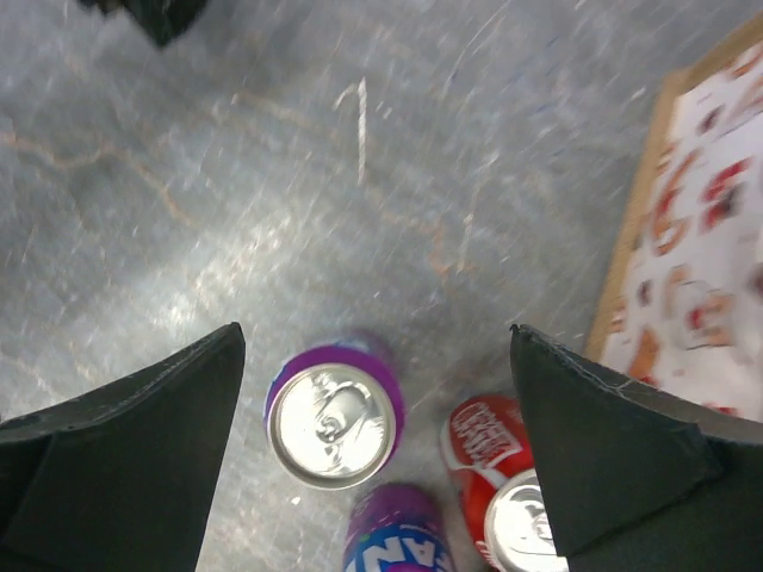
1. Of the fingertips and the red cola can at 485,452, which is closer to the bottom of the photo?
the red cola can at 485,452
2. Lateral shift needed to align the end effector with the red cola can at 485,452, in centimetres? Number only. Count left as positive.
-5
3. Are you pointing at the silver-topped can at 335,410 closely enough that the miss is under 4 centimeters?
no
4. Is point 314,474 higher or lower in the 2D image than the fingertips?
lower
